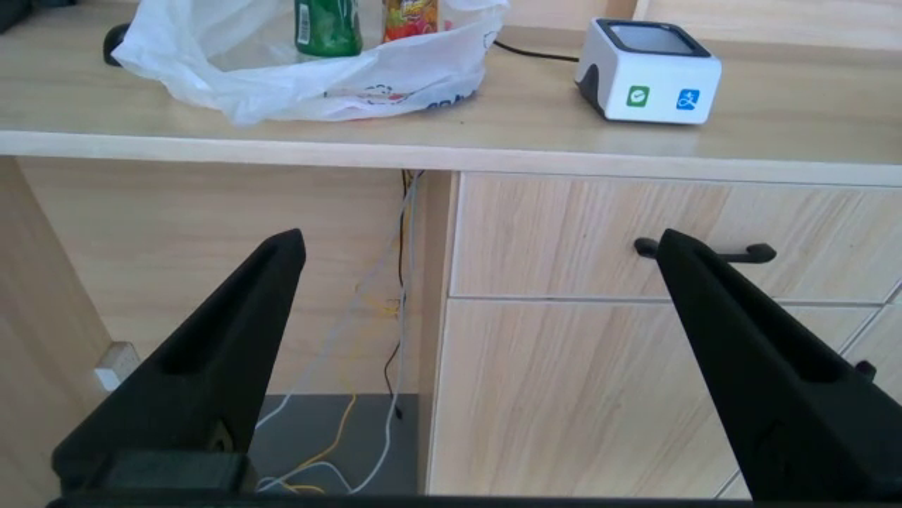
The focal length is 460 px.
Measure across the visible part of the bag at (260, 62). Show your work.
True size ≈ 28.7 cm
Edge pixels: (120, 62), (482, 62)
Size in pixels = 482 - 120 = 362 px
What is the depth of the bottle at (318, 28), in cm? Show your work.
True size ≈ 6.2 cm
Edge pixels: (296, 28), (360, 28)
Size in pixels = 360 - 296 = 64 px
Depth = focal length * true size / size in pixels = 460 * 6.2 / 64 = 44.6 cm
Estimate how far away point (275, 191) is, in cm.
87.8
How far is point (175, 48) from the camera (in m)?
0.30
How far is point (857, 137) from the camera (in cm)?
41.6
